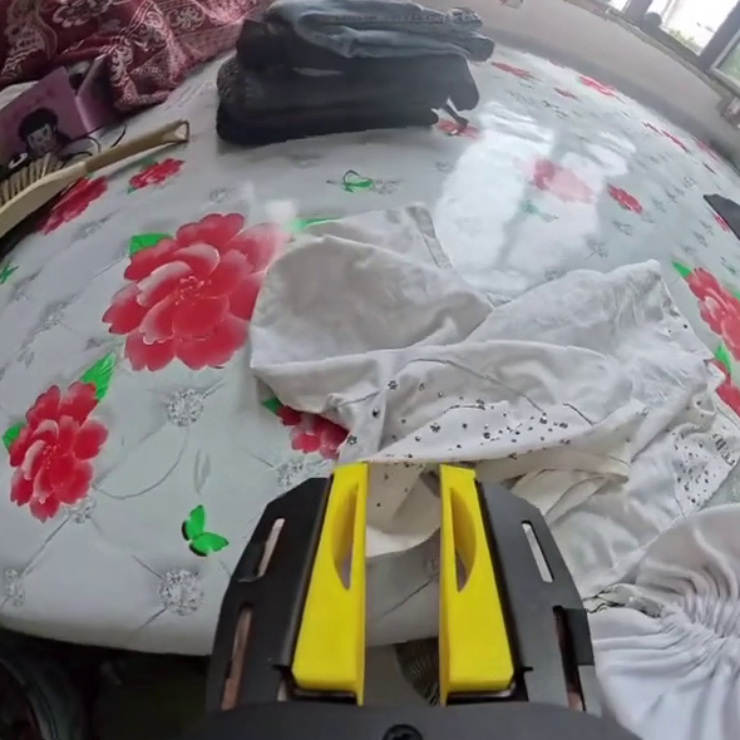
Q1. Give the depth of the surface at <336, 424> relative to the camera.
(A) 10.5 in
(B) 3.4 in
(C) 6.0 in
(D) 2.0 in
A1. (A)

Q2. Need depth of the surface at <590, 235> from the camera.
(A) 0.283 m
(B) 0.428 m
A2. (B)

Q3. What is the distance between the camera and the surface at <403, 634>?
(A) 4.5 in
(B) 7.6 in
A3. (B)

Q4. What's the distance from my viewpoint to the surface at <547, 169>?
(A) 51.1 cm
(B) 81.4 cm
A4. (A)

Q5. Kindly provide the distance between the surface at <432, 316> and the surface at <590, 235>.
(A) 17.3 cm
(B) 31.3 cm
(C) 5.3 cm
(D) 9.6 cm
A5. (B)

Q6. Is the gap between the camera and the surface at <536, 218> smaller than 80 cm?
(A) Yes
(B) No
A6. (A)

